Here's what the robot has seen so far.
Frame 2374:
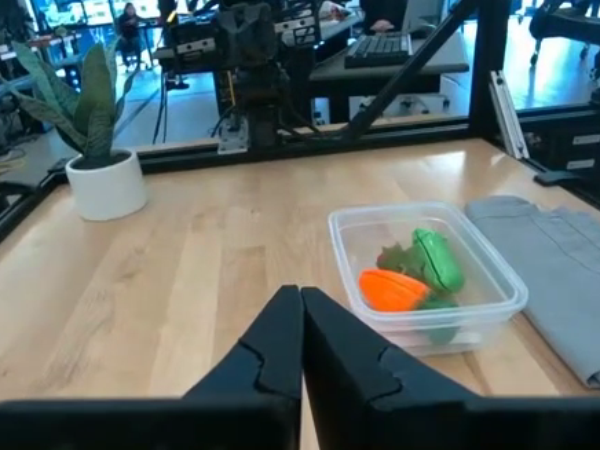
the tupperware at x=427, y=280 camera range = 15.1 inches.
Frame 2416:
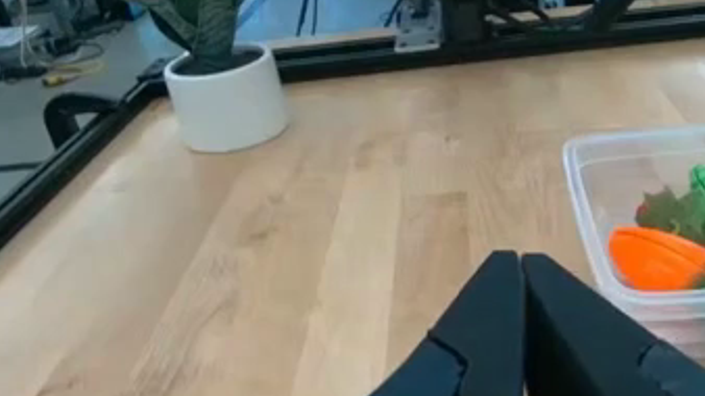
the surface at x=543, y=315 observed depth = 3.3 inches.
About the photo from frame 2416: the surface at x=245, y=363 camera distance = 15.1 inches.
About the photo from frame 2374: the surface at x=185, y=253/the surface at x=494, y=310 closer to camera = The surface at x=494, y=310.
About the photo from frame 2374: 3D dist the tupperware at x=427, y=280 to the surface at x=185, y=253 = 10.4 inches.
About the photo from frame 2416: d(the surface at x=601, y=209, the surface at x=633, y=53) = 12.8 inches.
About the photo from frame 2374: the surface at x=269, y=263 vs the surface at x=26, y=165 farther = The surface at x=26, y=165.
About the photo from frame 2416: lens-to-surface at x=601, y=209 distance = 16.8 inches.
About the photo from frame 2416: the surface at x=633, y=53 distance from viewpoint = 26.6 inches.
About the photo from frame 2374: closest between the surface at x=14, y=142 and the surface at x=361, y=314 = The surface at x=361, y=314.
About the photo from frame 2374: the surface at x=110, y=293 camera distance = 17.2 inches.
